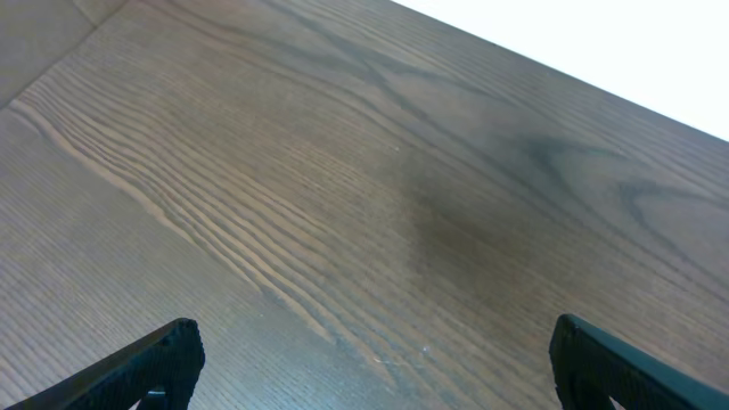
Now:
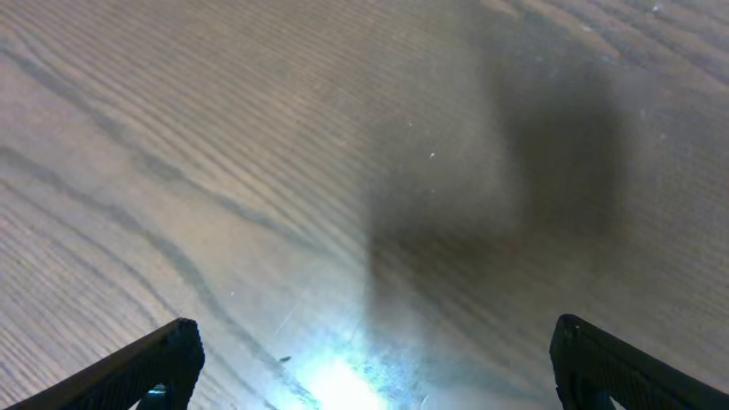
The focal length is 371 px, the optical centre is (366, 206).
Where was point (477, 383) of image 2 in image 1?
out of view
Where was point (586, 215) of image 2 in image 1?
out of view
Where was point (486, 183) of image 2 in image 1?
out of view
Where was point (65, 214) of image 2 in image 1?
out of view
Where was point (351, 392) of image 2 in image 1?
out of view
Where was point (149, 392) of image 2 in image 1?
on the gripper
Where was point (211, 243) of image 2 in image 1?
out of view
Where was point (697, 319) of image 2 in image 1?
out of view
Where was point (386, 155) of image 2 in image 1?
out of view
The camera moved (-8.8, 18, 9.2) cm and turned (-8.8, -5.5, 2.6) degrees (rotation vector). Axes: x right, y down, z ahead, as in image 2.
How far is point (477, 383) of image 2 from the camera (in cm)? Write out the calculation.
Same point in image 1: out of view, so can't triangulate
Depth ≈ 18.4 cm
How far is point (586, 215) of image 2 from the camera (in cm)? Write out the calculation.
Same point in image 1: out of view, so can't triangulate
Depth ≈ 19.4 cm
